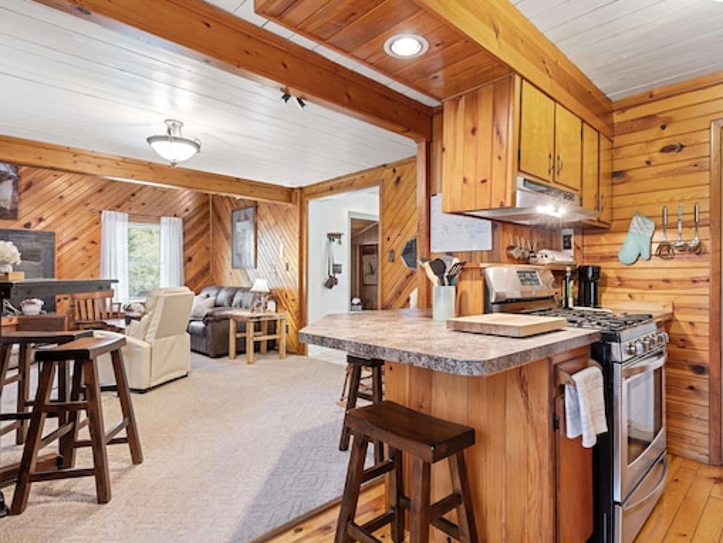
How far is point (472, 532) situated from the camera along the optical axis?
1.46 m

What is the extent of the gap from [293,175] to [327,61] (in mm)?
3089

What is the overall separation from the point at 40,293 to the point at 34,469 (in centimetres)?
101

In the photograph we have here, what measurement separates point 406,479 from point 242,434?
1.70 metres

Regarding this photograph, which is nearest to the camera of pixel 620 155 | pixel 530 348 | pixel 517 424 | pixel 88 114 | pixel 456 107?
pixel 530 348

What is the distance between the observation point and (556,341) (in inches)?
51.8

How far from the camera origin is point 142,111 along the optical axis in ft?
10.9

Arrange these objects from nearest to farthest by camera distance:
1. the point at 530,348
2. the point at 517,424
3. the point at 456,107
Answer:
the point at 530,348 → the point at 517,424 → the point at 456,107

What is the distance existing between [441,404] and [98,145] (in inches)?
168

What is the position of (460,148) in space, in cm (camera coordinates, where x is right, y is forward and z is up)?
(54, 220, 66)

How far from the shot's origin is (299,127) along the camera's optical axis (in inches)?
142

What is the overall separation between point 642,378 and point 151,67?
3154 mm

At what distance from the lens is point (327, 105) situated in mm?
2487

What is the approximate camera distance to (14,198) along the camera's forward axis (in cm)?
619

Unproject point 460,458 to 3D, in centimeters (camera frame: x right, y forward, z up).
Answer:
(36, 146, -66)

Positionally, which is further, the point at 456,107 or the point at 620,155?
the point at 620,155

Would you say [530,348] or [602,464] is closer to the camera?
[530,348]

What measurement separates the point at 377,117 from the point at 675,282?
7.22 ft

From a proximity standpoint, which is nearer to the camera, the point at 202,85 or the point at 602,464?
the point at 602,464

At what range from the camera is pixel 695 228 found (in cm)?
247

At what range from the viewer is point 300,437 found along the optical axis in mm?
3063

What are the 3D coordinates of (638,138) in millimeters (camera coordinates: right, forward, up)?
(1907, 2729, 912)

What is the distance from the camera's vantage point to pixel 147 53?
244cm
